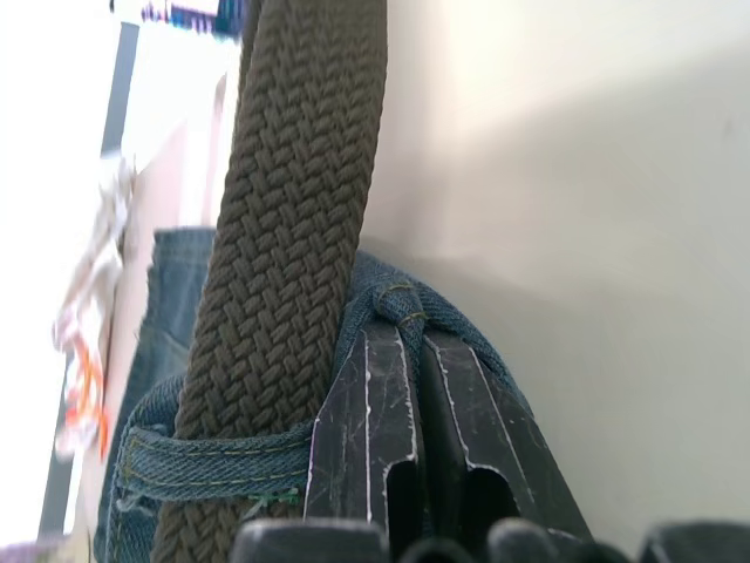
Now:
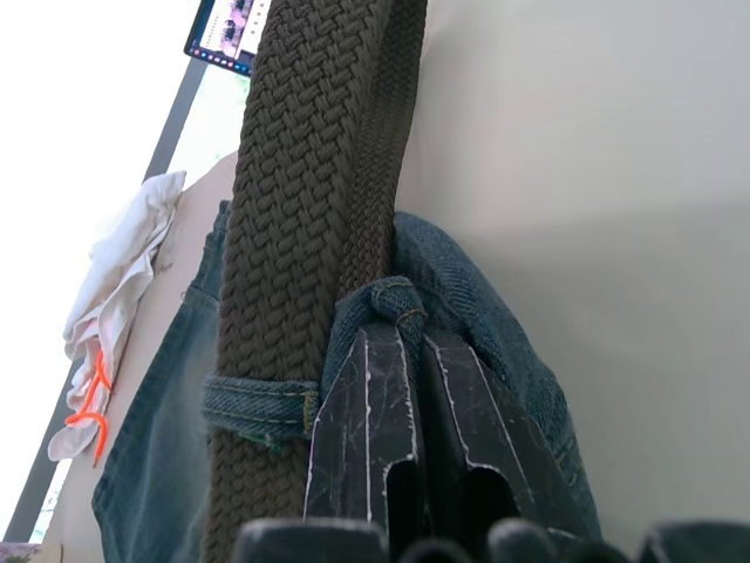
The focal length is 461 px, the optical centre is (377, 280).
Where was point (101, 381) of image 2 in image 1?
[92, 376]
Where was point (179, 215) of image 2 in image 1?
[137, 197]
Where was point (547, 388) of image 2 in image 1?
hidden
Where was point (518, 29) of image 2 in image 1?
out of view
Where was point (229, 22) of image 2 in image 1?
out of view
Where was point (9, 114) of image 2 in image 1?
out of view
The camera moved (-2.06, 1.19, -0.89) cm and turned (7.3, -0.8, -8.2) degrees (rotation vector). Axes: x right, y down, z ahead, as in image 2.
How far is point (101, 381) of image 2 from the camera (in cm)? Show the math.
Match in image 1: (92, 376)
Lens distortion: small
With the camera's turn undone = (92, 376) rotated by (-7.3, 0.8, 8.2) degrees = (77, 395)
Parallax in x = 77 − 101 = -24 px
Pixels from centre = 77 − 377 = -300 px
Depth = (focal length × move right − pixels from centre × move ahead) / parallax = (461 × (-2.06) − (-300) × (-0.89)) / (-24) = (-949.66 − 267) / (-24) = -1216.66 / (-24) = 50.7 cm
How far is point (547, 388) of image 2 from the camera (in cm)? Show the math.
Match in image 1: hidden, so can't triangulate
Depth by eye ≈ 9.5 cm
